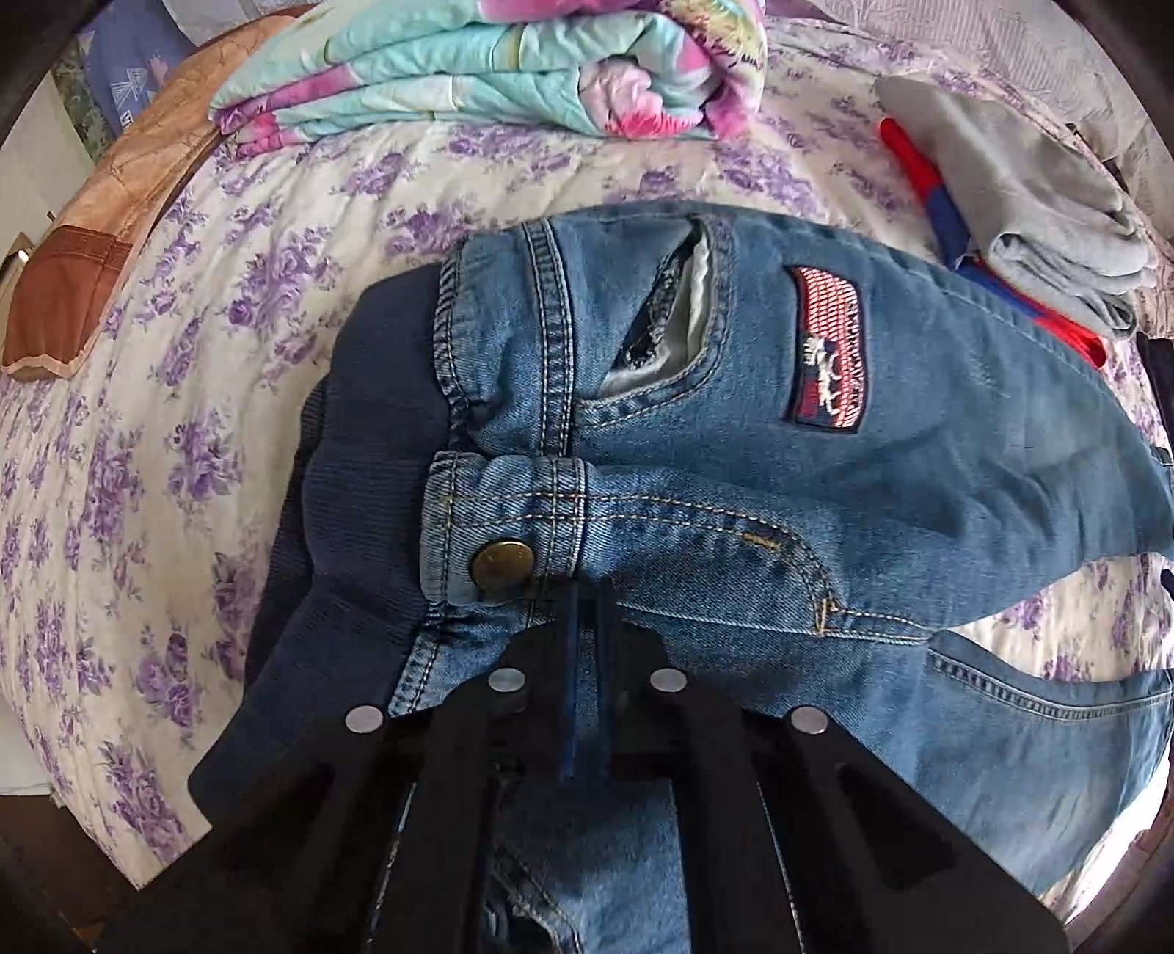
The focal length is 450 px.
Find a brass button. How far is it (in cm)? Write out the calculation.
Position in the image: (501, 564)
Edges: (469, 570), (533, 570)
Apparent size = 533 - 469 = 64 px
Real size ≈ 1.6 cm
Distance from the camera = focal length × real size / apparent size = 450 × 1.6 / 64 = 11.2 cm
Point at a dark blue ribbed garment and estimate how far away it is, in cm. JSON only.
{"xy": [351, 469], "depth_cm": 11.1}
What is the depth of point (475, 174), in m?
0.194
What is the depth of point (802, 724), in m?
0.062
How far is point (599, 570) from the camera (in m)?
0.112
